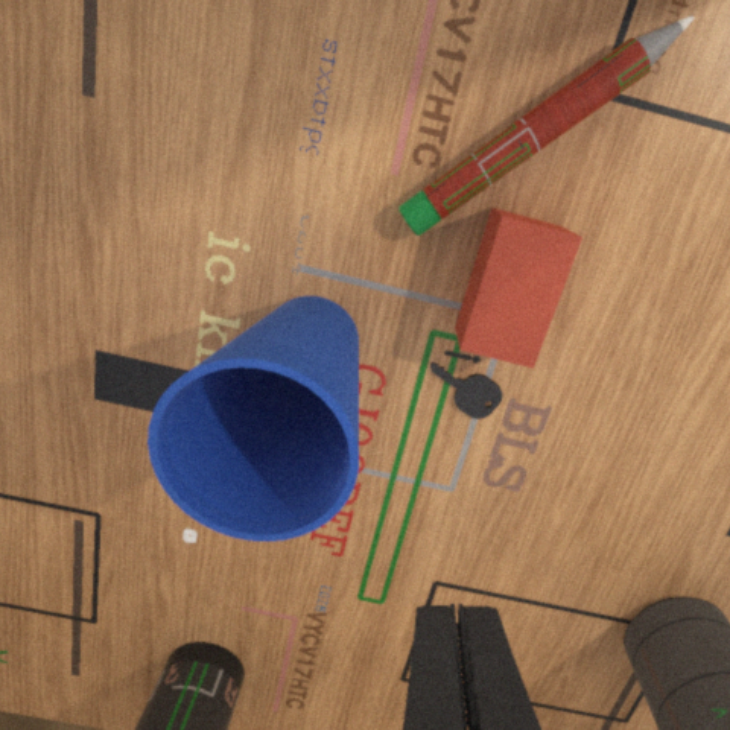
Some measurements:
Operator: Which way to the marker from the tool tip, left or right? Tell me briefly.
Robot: Pretty sure it's right.
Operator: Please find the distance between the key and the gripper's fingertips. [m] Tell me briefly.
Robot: Estimated at 0.19 m.
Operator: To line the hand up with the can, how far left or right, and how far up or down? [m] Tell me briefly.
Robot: 0.15 m to the right and 0.18 m down, roughly.
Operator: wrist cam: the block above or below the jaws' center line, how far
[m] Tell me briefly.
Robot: Moving 0.03 m up aligns it.
